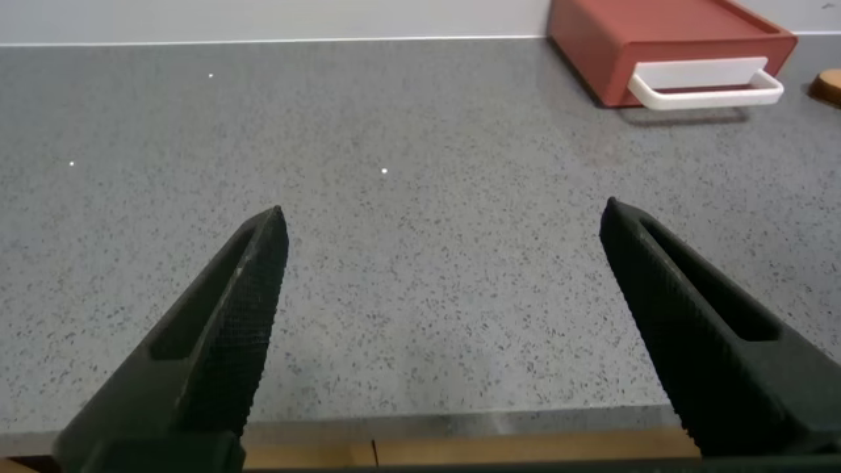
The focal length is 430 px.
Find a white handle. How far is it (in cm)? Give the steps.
Location: (707, 72)
Opposite edges: (628, 87), (777, 80)
Apparent size = sqrt((777 - 628)**2 + (87 - 80)**2) = 149 px
Real size ~ 15.6 cm
Depth = focal length * real size / apparent size = 430 * 15.6 / 149 = 45.0 cm
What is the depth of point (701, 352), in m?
0.080
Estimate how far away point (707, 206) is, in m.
0.381
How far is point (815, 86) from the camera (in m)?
0.518
